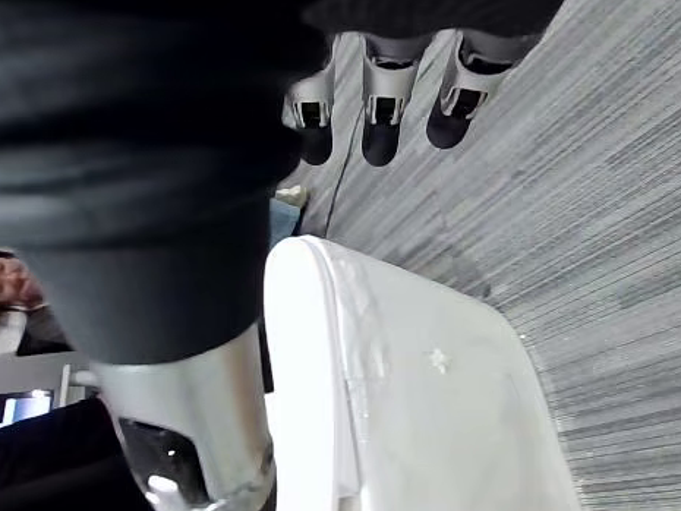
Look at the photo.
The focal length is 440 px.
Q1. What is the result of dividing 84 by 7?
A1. Dividing 84 by 7 gives 12.

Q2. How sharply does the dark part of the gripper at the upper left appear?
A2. It appears blurred and out of focus.

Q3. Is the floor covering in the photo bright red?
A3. No, the floor covering is grey with a streaked pattern.

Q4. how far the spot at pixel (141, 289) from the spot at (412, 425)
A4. around 52.3 cm

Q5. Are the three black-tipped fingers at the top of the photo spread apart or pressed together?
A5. The three fingers are spread apart, with visible gaps between their tips.

